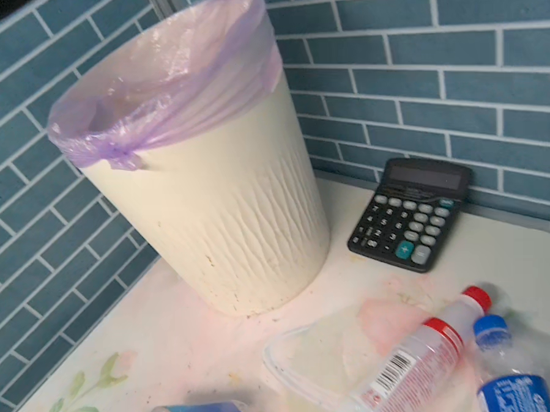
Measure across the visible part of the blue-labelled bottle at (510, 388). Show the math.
Real size ≈ 5.3 cm
Opposite edges: (479, 402), (540, 376)
Size in pixels = √((540 − 479)² + (402 − 376)²) = 66 px
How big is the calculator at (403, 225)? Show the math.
Real size ≈ 15.3 cm
Opposite edges: (387, 263), (432, 159)
Size in pixels = √((432 − 387)² + (263 − 159)²) = 113 px
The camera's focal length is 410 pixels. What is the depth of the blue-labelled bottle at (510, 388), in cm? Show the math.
Distance = focal length × real size / size in pixels = 410 × 5.3 / 66 = 32.9 cm
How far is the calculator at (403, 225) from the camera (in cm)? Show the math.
Distance = focal length × real size / size in pixels = 410 × 15.3 / 113 = 55.5 cm
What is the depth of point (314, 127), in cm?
68.1
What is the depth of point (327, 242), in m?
0.587
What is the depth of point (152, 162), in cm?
37.9
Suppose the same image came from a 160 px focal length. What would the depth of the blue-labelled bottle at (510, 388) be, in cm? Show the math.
Distance = focal length × real size / size in pixels = 160 × 5.3 / 66 = 12.8 cm
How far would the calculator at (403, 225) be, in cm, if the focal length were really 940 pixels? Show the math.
Distance = focal length × real size / size in pixels = 940 × 15.3 / 113 = 127.3 cm
